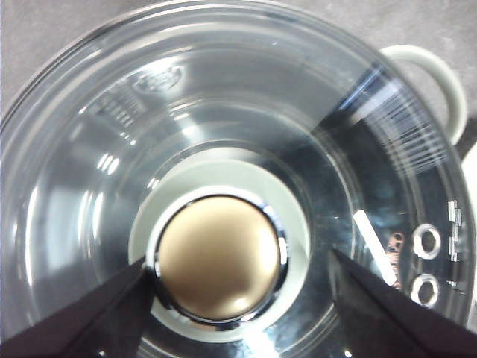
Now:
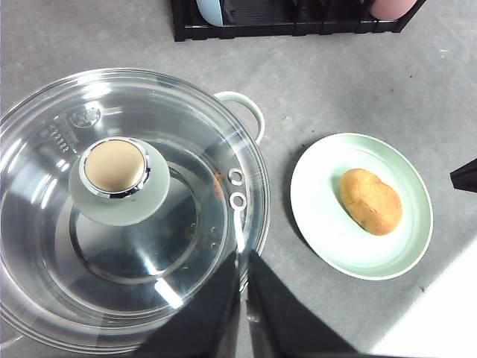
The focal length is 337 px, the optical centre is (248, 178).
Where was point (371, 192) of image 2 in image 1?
out of view
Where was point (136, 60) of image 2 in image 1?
out of view
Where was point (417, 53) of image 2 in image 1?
out of view
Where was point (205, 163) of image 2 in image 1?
[331, 157]
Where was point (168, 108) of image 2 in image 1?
[296, 74]
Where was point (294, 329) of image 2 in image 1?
on the gripper
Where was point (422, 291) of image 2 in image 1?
out of view
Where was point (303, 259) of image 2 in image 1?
hidden
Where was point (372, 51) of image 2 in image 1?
out of view
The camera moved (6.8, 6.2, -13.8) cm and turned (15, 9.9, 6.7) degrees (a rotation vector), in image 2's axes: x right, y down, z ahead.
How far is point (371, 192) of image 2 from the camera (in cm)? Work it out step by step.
Same point in image 1: out of view, so can't triangulate
Estimated depth ~ 43.7 cm
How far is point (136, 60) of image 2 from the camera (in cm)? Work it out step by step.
Same point in image 1: out of view, so can't triangulate
Estimated depth ~ 49.6 cm
